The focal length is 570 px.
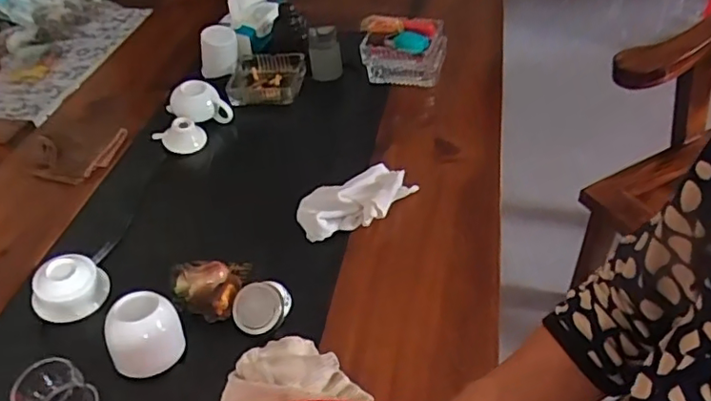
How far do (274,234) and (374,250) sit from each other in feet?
1.120

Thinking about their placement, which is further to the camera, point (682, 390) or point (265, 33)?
point (265, 33)

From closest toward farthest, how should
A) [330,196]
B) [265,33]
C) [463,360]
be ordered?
[463,360] < [330,196] < [265,33]

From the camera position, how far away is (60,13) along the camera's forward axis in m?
1.513

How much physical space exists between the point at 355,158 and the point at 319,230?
1.201 ft

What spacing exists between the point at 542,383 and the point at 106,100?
35.95 inches

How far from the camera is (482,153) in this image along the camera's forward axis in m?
0.833

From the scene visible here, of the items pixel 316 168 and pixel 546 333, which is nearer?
pixel 546 333

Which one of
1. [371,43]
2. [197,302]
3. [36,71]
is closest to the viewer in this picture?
[197,302]

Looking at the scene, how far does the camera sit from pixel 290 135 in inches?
39.87

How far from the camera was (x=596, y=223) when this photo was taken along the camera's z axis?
124.1cm

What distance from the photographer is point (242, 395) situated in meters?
0.556

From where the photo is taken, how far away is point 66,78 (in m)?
1.399

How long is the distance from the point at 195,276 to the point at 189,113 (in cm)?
35.3

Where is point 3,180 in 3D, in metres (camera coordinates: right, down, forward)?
(-0.494, -0.027, 0.806)

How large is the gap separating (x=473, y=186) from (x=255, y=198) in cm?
38.9

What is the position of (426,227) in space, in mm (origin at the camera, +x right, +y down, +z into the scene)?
(90, 35, 730)

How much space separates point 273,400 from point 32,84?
117.0 centimetres

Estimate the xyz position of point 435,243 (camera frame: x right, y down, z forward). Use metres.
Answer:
(0.099, 0.054, 0.712)

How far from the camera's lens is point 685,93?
4.178 ft

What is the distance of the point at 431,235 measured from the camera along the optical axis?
0.720m

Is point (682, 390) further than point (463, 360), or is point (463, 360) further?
point (463, 360)

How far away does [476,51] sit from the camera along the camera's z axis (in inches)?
42.77
